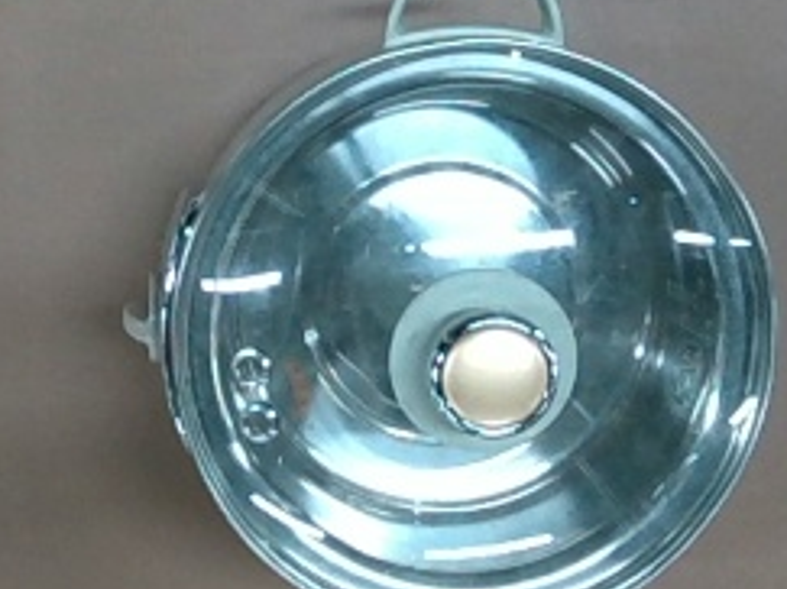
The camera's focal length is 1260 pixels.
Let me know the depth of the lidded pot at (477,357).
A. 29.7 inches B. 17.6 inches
B
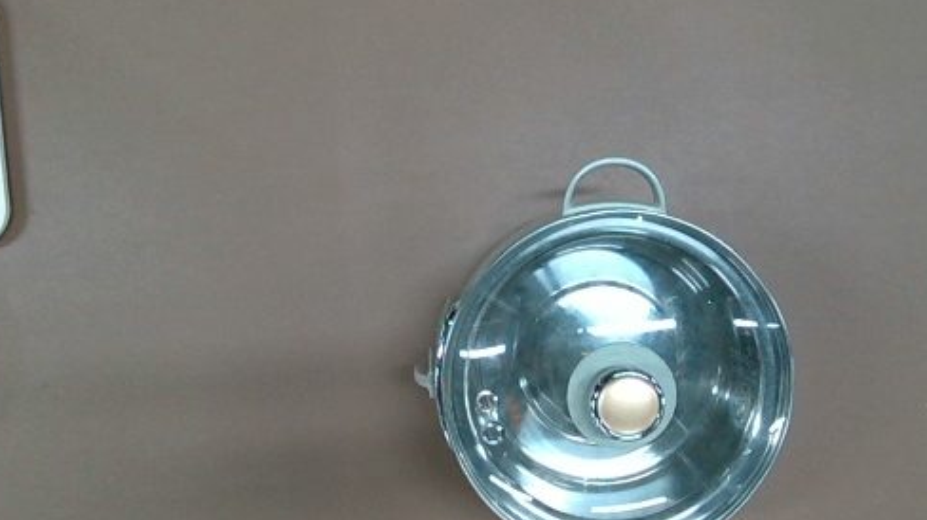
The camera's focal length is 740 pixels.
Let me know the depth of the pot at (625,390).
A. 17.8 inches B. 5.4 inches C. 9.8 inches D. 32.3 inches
A
